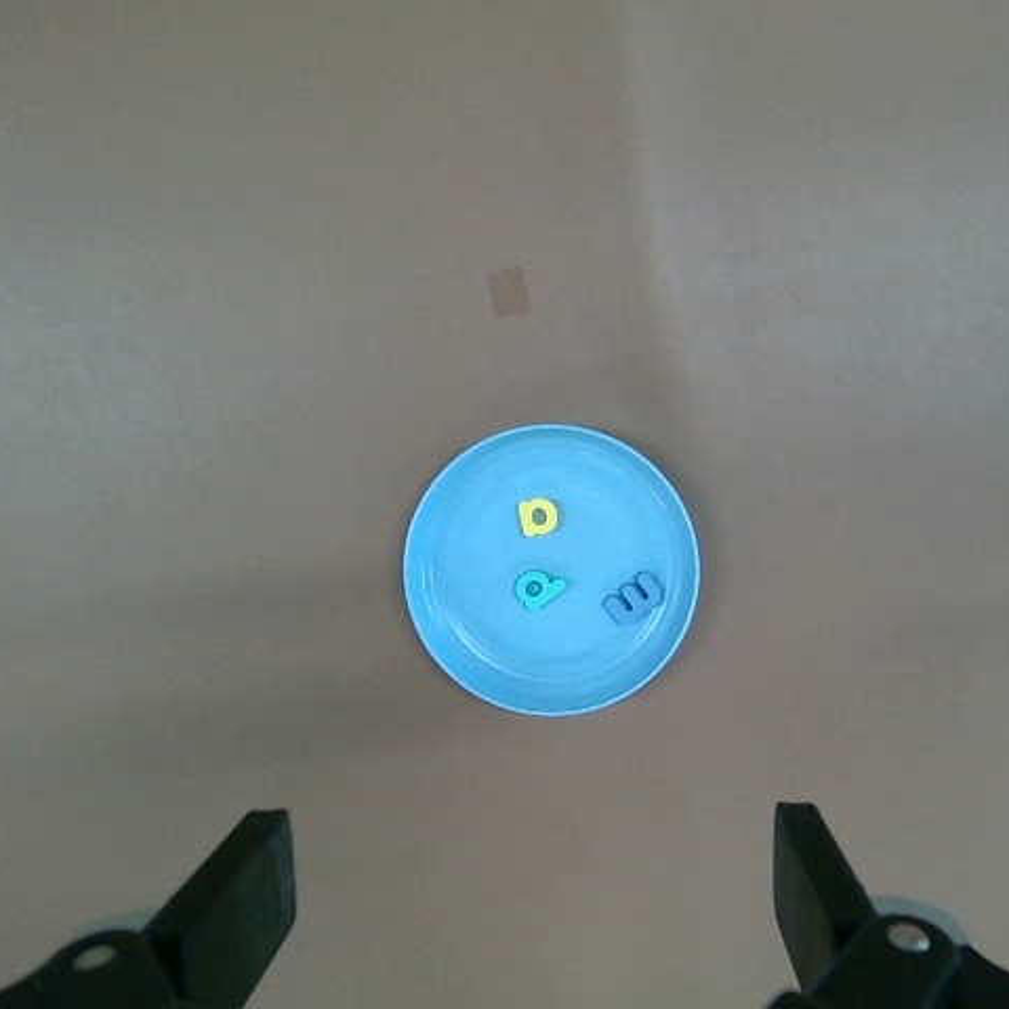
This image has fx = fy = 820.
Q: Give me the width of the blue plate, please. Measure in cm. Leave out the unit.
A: 19.7
